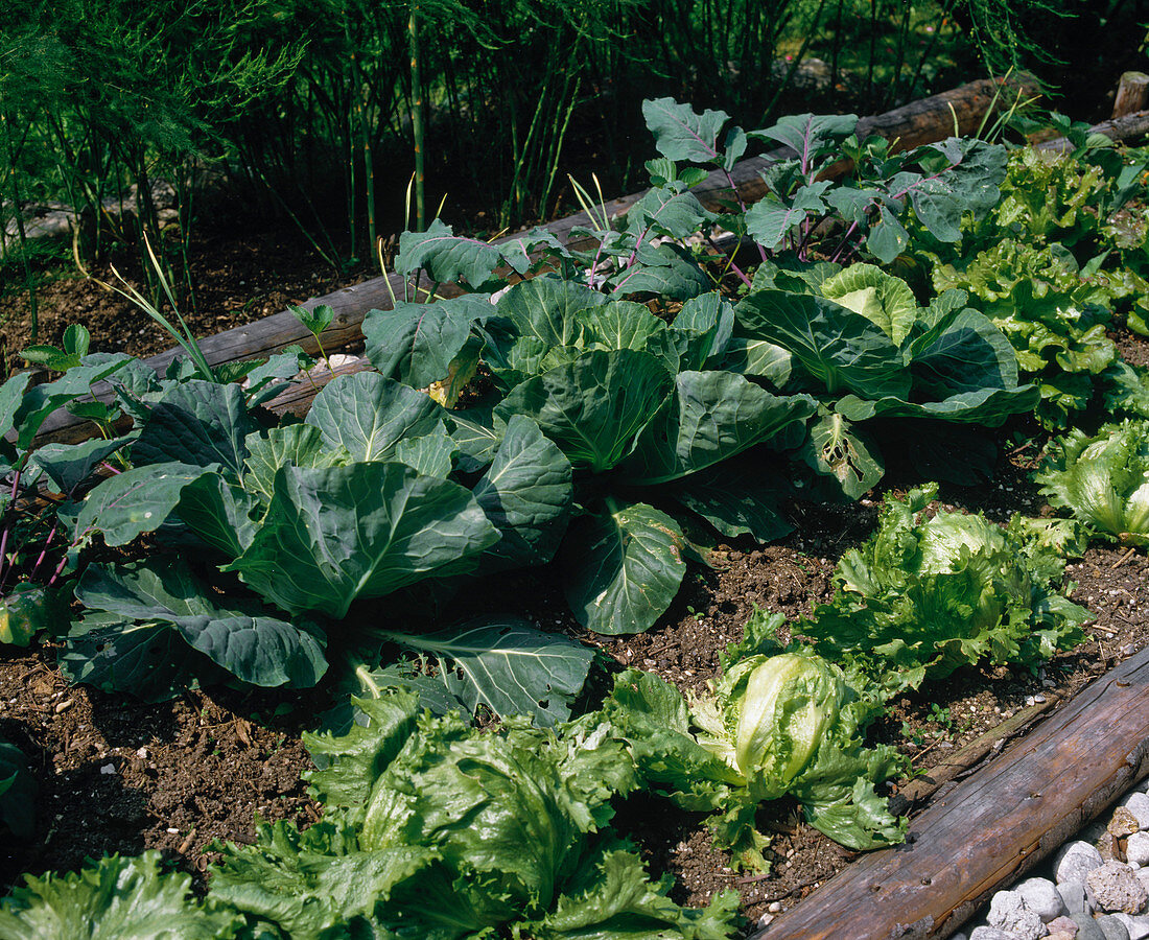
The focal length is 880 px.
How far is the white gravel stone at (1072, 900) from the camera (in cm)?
204.9
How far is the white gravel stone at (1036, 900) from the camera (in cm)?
202.1
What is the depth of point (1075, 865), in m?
2.111
